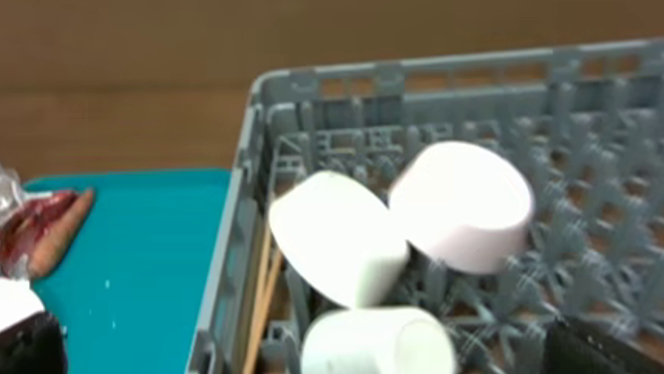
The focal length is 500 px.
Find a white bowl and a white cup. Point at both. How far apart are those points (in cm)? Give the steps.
White bowl: pixel (338, 237), depth ≈ 35.7 cm
White cup: pixel (379, 359), depth ≈ 28.2 cm
Offset in the image plane ≈ 5.9 cm
Depth offset = 35.7 - 28.2 = 7.5 cm
Total distance = √(offset in the image plane² + depth offset²) = √(5.9² + 7.5²) = 9.5 cm
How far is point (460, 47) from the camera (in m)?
0.69
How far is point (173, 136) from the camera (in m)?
0.68
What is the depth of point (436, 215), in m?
0.38
